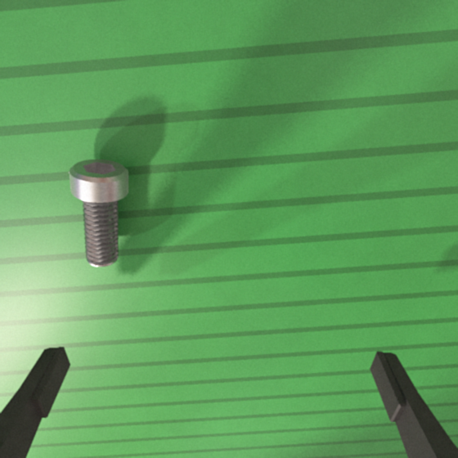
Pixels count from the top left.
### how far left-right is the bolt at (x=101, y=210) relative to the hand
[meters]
0.03 m to the left.

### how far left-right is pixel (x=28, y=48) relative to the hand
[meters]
0.05 m to the left.

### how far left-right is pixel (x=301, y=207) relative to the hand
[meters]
0.03 m to the right.

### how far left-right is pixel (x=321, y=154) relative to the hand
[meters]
0.03 m to the right.

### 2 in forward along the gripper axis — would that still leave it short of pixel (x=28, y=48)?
No.

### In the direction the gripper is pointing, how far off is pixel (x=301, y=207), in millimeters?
Around 24 mm.

